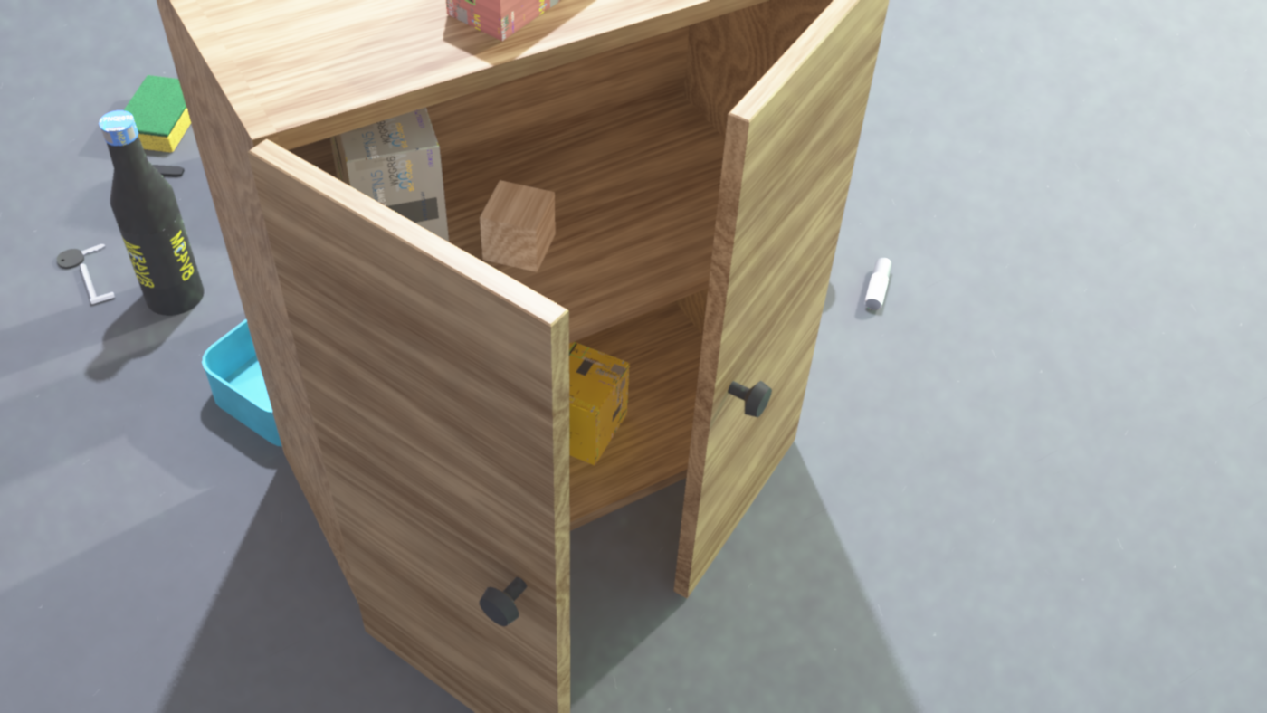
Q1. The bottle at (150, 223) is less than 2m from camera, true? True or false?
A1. True

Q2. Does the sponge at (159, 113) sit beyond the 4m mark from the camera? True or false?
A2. False

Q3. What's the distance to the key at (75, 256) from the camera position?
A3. 1.38m

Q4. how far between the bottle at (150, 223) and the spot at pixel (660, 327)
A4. 0.51m

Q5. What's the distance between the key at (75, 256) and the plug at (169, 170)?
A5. 0.16m

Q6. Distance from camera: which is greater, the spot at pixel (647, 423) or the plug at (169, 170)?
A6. The plug at (169, 170)

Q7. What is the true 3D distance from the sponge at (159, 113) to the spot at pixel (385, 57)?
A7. 0.86m

